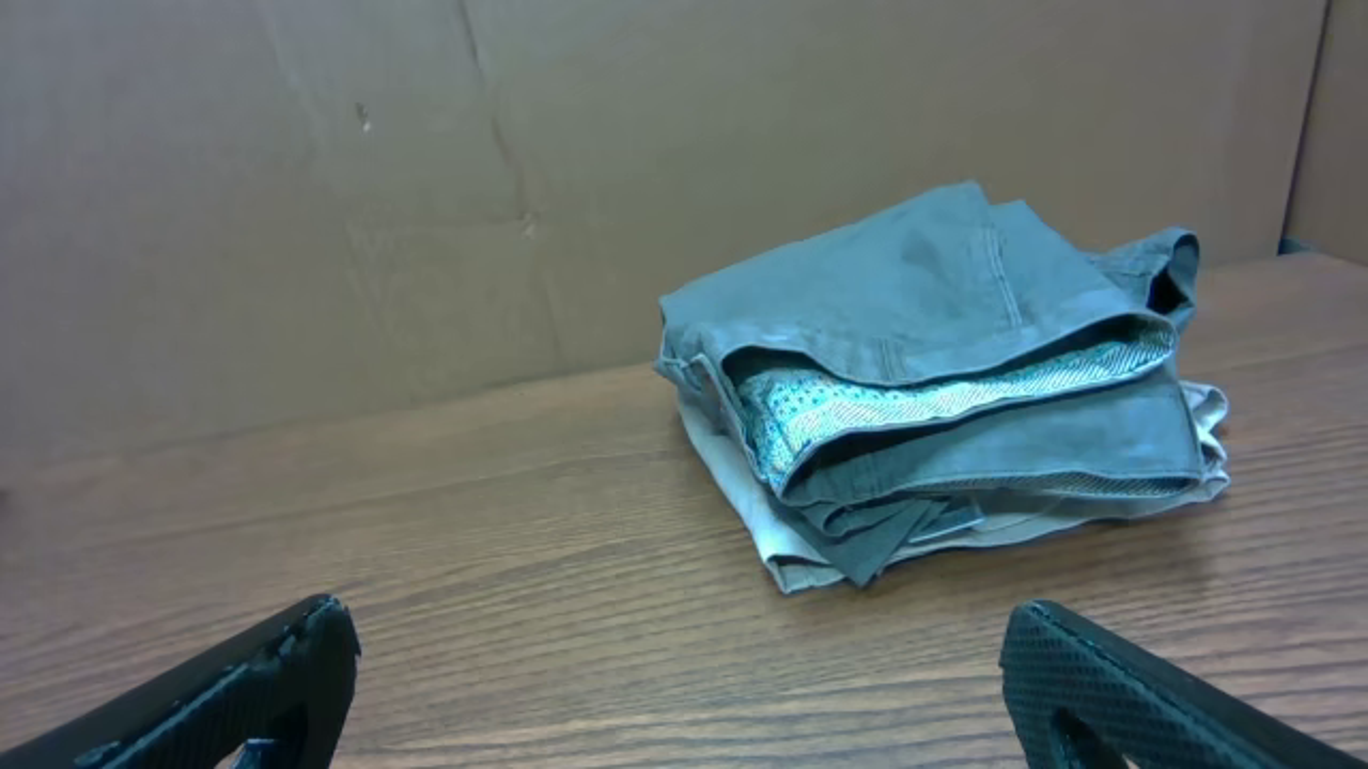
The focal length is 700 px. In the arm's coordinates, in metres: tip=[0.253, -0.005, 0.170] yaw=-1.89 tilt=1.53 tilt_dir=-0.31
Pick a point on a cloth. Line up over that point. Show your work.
Cloth: at (1009, 520)
Where the gripper would land: below the image
Offset right in the image ≈ 0.133 m
Offset up in the image ≈ 0.200 m
Image right, in the arm's axes = (cos(yaw), sin(yaw)) = (cos(-1.89), sin(-1.89)) = (-0.314, -0.949)
Image up, in the arm's axes = (-sin(yaw), cos(yaw)) = (0.949, -0.314)
Move = offset right × image right + offset up × image up = 0.133 × (-0.314, -0.949) + 0.200 × (0.949, -0.314) = (0.148, -0.189) m
New position = tip + move = (0.253, -0.005) + (0.148, -0.189) = (0.401, -0.194) m
Distance to move = √(0.148² + (-0.189)²) = 0.240 m
Already lined up (within 0.02 m)? 0.240 ≥ 0.02, so no
